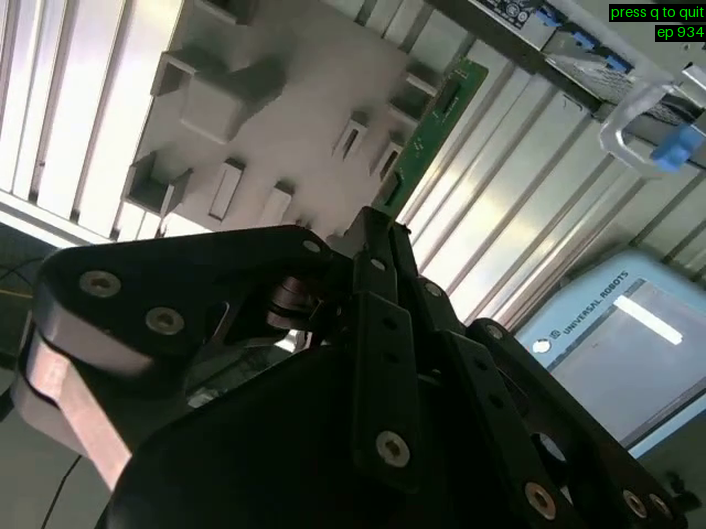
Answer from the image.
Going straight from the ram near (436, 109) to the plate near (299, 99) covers 214 mm.
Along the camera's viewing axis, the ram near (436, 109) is 164 mm out.
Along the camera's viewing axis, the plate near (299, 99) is 351 mm out.
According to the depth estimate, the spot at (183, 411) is 72 mm from the camera.
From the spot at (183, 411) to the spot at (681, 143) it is 244 mm.
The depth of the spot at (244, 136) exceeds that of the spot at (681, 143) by 159 mm.
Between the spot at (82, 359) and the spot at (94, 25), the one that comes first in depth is the spot at (82, 359).
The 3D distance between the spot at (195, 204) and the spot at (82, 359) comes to 350 mm.
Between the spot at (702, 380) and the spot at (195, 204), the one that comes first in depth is the spot at (195, 204).
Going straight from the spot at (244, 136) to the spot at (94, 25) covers 138 mm.
